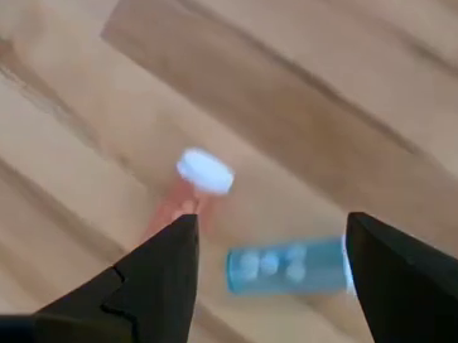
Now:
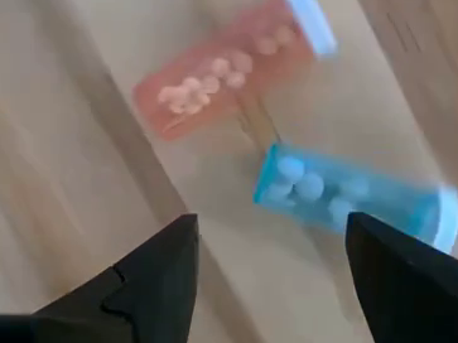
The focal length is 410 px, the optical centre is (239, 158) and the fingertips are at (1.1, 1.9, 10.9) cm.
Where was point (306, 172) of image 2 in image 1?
[262, 257]
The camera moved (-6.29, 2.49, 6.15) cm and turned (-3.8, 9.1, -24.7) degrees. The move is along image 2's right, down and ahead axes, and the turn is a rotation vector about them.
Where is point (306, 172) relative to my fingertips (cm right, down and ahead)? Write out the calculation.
Match in image 1: (262, 257)
Lens distortion: small
Without the rotation = (262, 257) rotated by (3.8, -9.1, 24.7) degrees = (161, 217)
Parallax in x = 161 - 306 = -145 px
Pixels from centre = 161 - 239 = -78 px
Depth = (focal length * move right - pixels from centre * move ahead) / parallax = (410 * (-6.29) - (-78) * 6.15) / (-145) = (-2578.9 - (-479.7)) / (-145) = -2099.2 / (-145) = 14.5 cm
Right of the camera = (x - centre x) * depth / focal length = (306 - 239) * 14.5 / 410 = 2.4 cm
Down from the camera = (y - centre y) * depth / focal length = (172 - 158) * 14.5 / 410 = 0.5 cm
From the fingertips = (right, down, depth) - fingertips = (2.4, 0.5, 14.5) - (1.1, 1.9, 10.9) = (1.3, -1.4, 3.6) cm
If I closed now, would that point be between the fingertips? no
